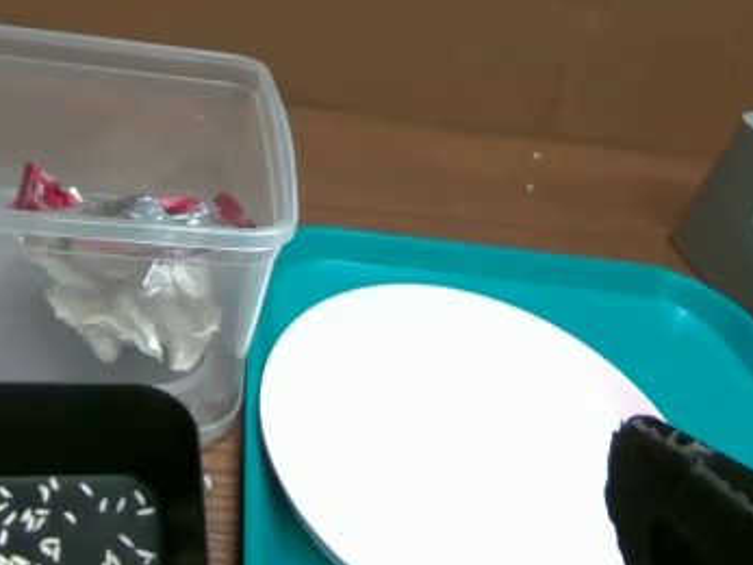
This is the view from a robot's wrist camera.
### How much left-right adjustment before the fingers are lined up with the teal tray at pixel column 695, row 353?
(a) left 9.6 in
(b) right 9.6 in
b

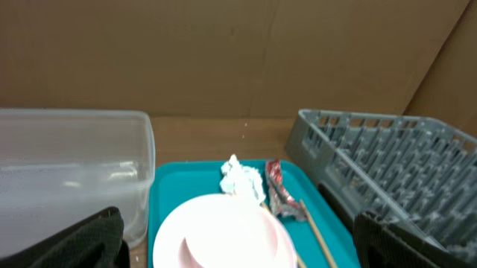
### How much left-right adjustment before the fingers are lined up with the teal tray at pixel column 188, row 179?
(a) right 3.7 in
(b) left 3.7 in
b

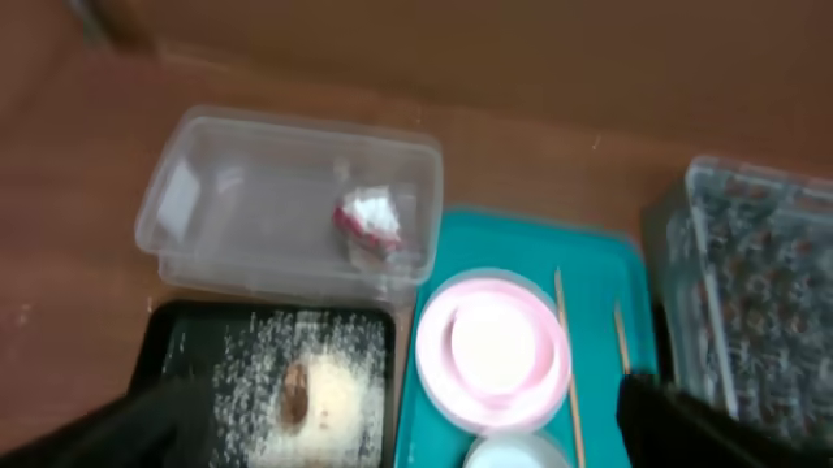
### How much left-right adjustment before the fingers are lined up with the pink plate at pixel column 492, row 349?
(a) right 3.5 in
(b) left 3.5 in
a

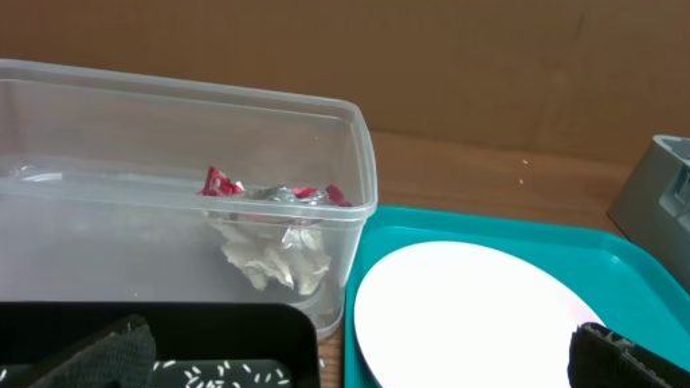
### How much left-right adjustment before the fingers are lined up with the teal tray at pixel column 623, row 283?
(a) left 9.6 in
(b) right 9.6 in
b

